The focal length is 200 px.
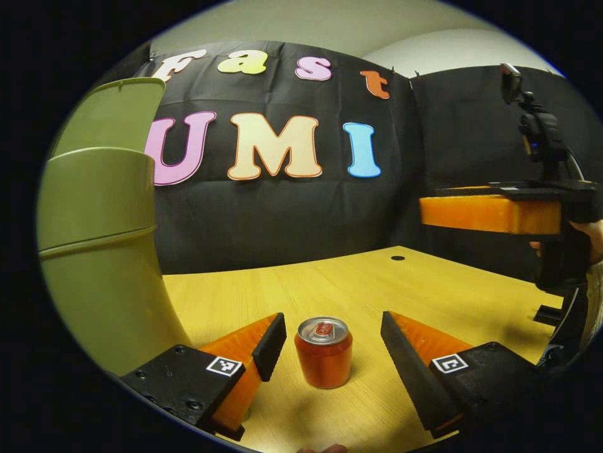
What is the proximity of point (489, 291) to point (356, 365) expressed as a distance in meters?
0.400

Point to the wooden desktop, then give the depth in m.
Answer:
[433, 296], 0.352 m

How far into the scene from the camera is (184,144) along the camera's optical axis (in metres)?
0.527

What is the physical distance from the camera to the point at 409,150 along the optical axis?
2.626 ft

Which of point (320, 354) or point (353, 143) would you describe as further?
point (353, 143)

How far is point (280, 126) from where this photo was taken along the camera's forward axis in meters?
0.641

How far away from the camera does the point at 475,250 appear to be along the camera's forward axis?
0.628 metres

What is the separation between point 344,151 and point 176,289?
0.794m

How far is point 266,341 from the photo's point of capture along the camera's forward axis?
0.102 meters

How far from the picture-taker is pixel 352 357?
0.213 m

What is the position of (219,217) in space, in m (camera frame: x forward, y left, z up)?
(0.612, 0.269, 0.034)

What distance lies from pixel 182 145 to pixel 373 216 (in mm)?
802

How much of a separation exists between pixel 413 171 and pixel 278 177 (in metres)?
0.650

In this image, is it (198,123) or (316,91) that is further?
(316,91)

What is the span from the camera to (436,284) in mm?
406

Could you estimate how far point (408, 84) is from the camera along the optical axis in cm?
69.2

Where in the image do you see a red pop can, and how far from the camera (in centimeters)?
[324,352], 13.2 centimeters

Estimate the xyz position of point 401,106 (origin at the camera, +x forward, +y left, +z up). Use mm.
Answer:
(746, -475, 708)

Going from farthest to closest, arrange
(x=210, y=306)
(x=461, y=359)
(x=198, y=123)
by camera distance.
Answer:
(x=198, y=123) → (x=210, y=306) → (x=461, y=359)

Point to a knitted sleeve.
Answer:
(602, 289)
